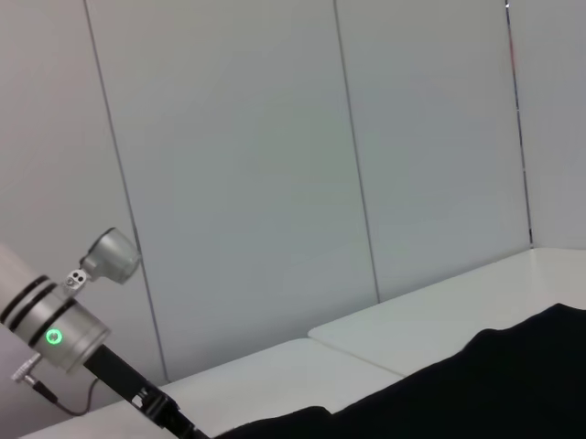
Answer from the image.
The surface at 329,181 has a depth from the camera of 96 centimeters.
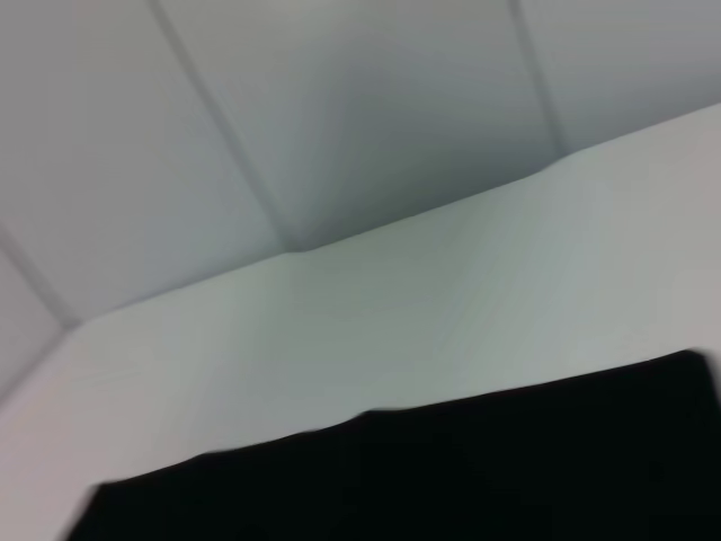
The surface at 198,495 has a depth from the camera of 54 centimeters.
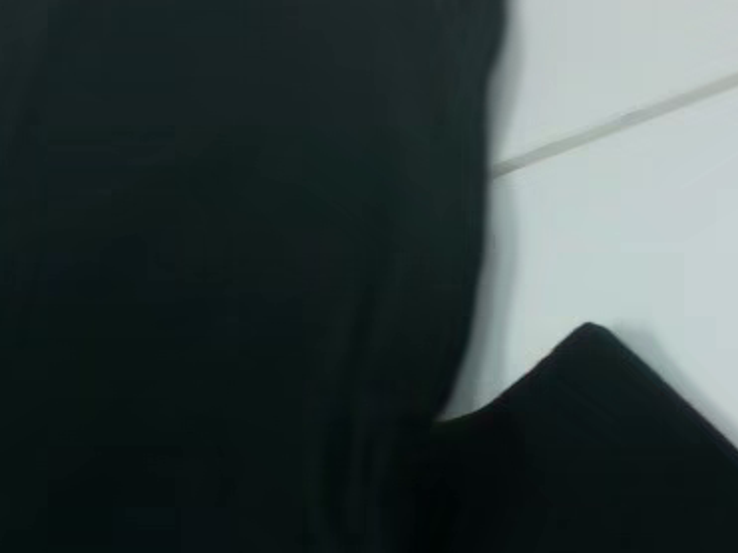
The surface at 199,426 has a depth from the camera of 36 centimeters.
